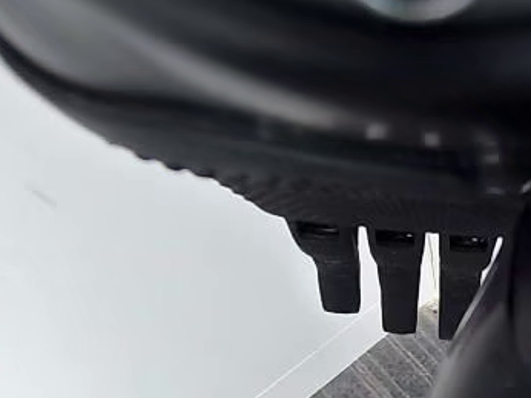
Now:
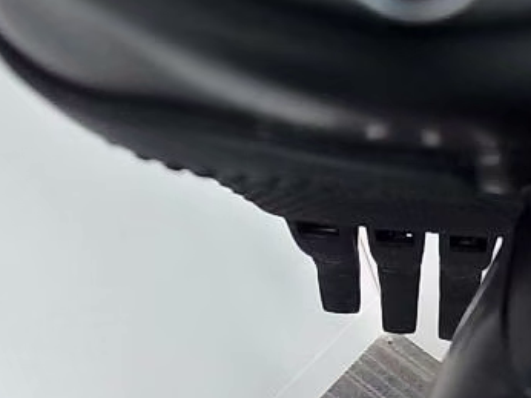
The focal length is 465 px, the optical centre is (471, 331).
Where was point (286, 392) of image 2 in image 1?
[326, 347]
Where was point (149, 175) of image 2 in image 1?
hidden
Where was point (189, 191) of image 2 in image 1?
hidden
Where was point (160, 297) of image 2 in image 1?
[217, 232]
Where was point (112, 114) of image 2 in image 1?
on the gripper
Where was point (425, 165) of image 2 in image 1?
on the gripper
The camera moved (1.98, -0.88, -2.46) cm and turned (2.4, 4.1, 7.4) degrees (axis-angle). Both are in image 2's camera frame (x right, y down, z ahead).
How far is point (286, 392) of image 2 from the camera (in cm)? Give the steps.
Same point in image 1: (326, 347)
Lens distortion: small
Corrected for the turn = (326, 347) rotated by (-2.4, -4.1, -7.4) degrees = (293, 388)
Parallax in x = 293 - 286 = 7 px, too small to triangulate
Depth: about 71.1 cm
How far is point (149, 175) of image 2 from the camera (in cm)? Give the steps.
Same point in image 1: hidden, so can't triangulate
Depth: about 38.3 cm
